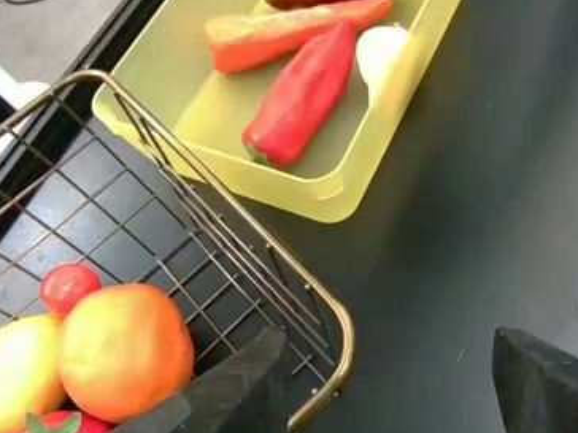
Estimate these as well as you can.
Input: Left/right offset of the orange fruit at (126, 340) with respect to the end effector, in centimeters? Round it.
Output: 12 cm left, approximately.
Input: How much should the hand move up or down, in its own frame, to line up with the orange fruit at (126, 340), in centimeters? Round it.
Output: The gripper should go 7 cm down.
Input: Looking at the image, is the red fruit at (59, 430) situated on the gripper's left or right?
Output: For the red fruit at (59, 430), it's left.
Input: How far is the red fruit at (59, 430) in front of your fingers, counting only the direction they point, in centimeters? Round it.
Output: About 11 cm, forward only.
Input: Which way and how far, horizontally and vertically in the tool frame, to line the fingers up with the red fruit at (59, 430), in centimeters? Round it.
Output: It's 15 cm left and 11 cm down in the gripper's frame.
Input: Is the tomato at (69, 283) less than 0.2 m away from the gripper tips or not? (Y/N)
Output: N
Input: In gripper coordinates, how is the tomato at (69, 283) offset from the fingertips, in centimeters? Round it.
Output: In gripper coordinates, the offset from the fingertips to the tomato at (69, 283) is 17 cm left, 6 cm down and 18 cm forward.
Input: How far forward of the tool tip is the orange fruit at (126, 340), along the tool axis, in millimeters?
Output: Approximately 137 mm.
